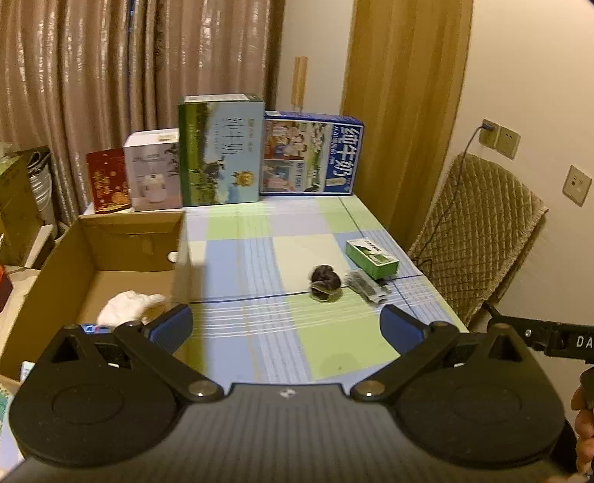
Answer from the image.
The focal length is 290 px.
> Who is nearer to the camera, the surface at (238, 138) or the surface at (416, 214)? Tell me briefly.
The surface at (238, 138) is the nearer one.
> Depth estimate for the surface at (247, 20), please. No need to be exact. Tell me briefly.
That's 117 cm.
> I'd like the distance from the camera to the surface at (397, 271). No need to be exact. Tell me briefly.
About 59 cm from the camera.
